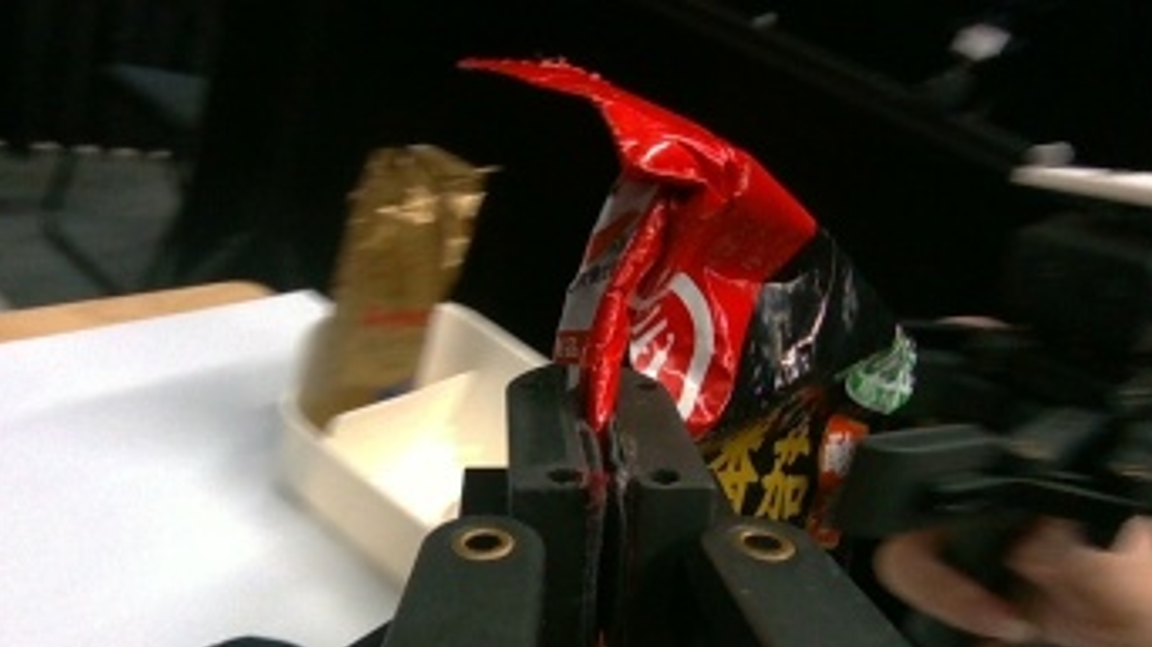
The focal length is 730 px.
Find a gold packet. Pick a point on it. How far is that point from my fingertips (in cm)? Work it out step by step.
Where the fingertips would meet: at (575, 454), depth ≈ 11.4 cm
Gold packet: at (416, 203), depth ≈ 37.0 cm
Forward = object depth − fingertip depth = 37.0 − 11.4 = 25.6 cm
Right of the fingertips ≈ -5.9 cm
Down from the fingertips ≈ -10.9 cm
Straight-line distance = √(forward² + right² + down²) = √(25.6² + (-5.9)² + (-10.9)²) = 28.4 cm
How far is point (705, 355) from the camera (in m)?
0.134
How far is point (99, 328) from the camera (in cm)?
45.7
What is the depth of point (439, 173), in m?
0.374
